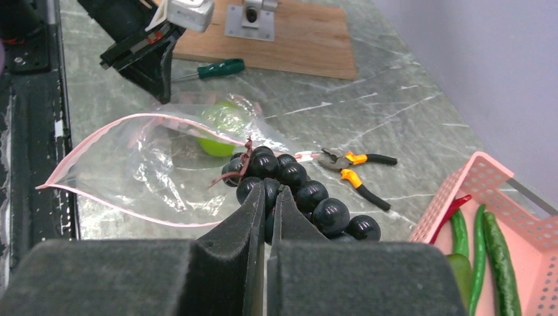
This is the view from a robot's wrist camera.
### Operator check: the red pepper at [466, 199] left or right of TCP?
right

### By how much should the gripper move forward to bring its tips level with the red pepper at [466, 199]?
15.6 cm

